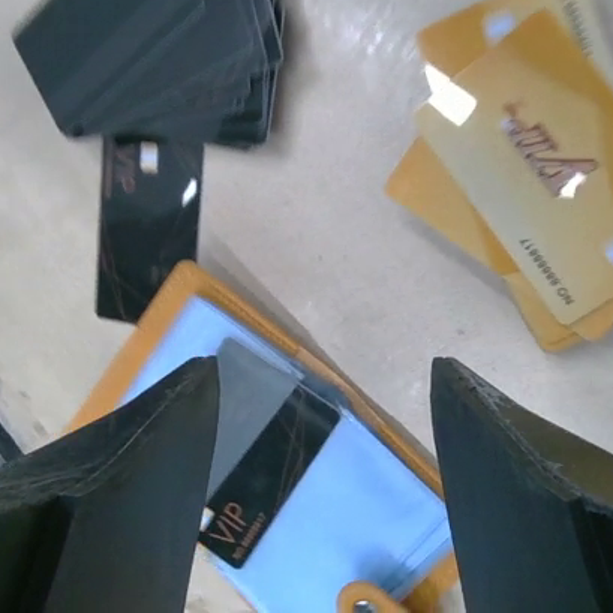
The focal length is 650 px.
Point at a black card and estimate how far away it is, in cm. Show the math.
Position in the image: (245, 504)
Edge pixels: (242, 459), (290, 491)
Span in pixels = √((290 - 242)² + (491 - 459)²) = 58 px
Actual span ≈ 2.3 cm
Depth = focal length · actual span / span in pixels = 650 · 2.3 / 58 = 25.8 cm
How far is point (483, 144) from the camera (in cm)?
20.9
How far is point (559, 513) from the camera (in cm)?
6.3
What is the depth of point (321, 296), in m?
0.257
